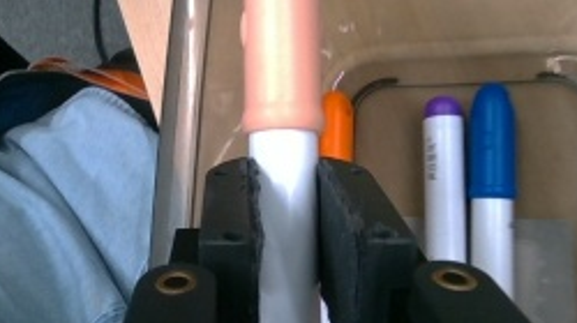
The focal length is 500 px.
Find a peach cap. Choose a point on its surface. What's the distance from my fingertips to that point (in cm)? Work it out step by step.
Where the fingertips would meet: pixel (281, 193), depth ≈ 11.2 cm
Peach cap: pixel (282, 118), depth ≈ 9.5 cm
Forward = object depth - fingertip depth = 9.5 - 11.2 = -1.7 cm
Right of the fingertips ≈ -0.1 cm
Down from the fingertips ≈ -1.5 cm
Straight-line distance = √(forward² + right² + down²) = √((-1.7)² + (-0.1)² + (-1.5)²) = 2.3 cm
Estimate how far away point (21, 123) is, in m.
0.368
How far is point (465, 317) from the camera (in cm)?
6.1
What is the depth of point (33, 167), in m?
0.331
